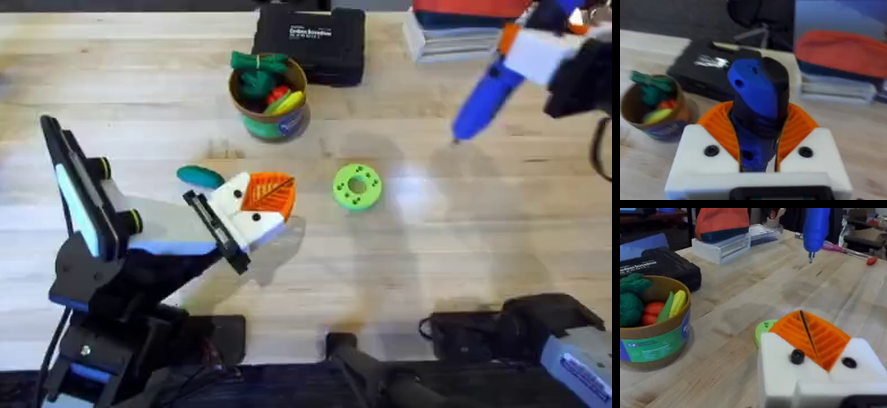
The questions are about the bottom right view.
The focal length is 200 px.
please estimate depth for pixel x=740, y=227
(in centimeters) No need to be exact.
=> 69 cm
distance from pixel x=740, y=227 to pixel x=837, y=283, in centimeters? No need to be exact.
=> 37 cm
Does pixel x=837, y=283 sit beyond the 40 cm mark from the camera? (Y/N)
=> Y
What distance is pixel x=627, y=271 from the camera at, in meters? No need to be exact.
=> 0.42 m
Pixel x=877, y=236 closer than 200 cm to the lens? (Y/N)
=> Y
